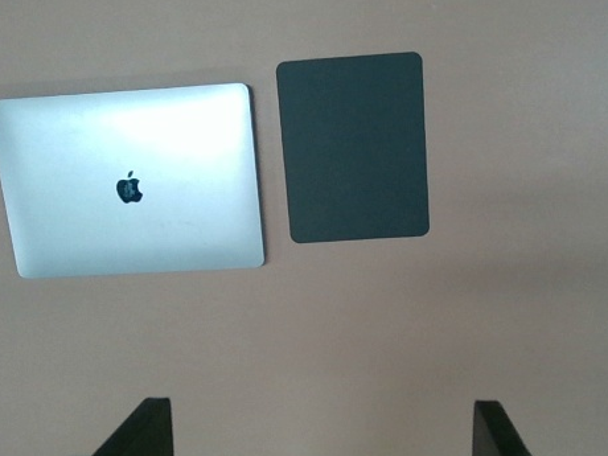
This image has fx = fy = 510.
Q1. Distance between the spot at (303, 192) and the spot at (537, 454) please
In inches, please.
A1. ~17.6 inches

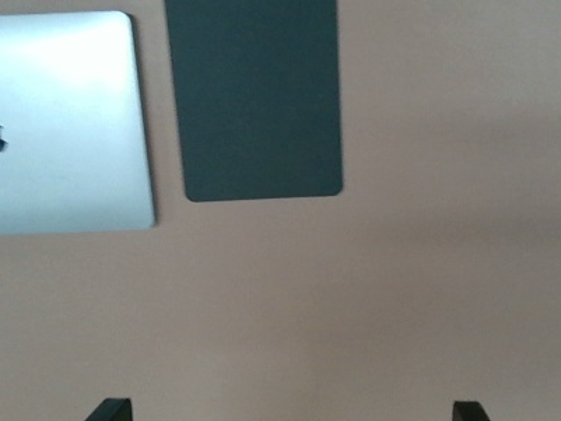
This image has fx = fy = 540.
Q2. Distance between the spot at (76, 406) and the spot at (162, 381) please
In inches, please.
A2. ~4.2 inches

